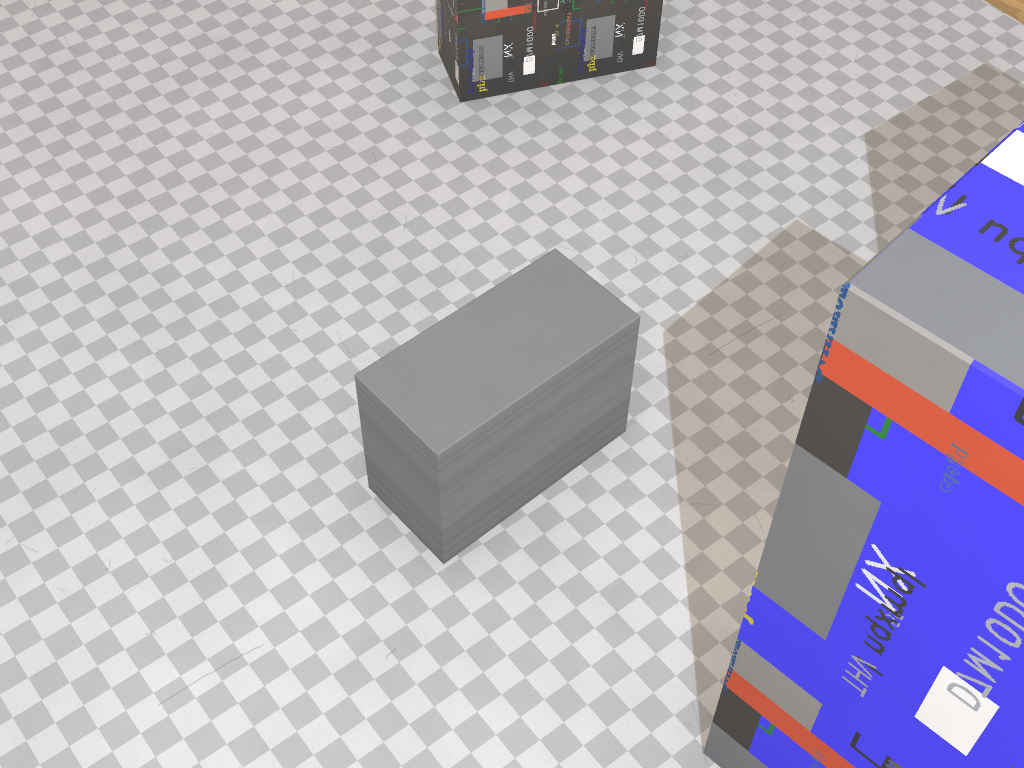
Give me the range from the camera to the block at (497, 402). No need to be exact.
Roughly 40 centimetres.
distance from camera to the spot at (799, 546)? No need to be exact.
Roughly 30 centimetres.
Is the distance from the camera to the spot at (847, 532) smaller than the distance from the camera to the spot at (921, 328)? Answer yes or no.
No.
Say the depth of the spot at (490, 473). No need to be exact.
Roughly 42 centimetres.
